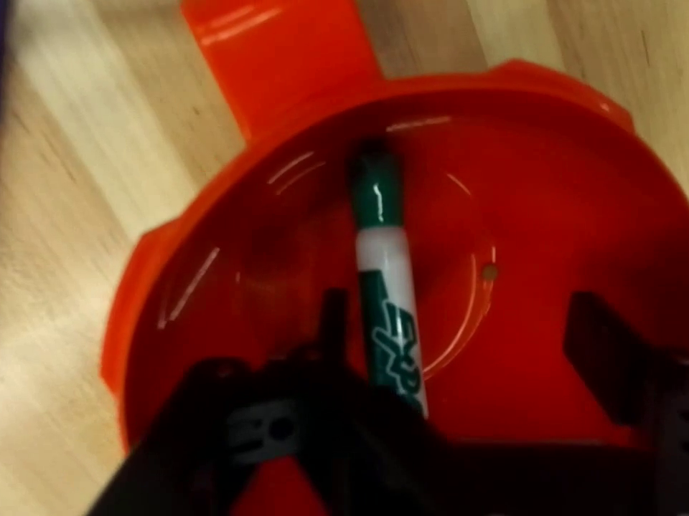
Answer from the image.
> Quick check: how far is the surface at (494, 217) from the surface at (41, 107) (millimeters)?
About 147 mm.
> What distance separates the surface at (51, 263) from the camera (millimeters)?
About 175 mm.
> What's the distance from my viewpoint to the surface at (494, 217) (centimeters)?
About 18.0 cm.
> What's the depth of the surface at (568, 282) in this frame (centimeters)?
About 17.2 cm.
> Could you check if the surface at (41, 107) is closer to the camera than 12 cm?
No.
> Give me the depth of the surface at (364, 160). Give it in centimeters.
About 15.3 cm.
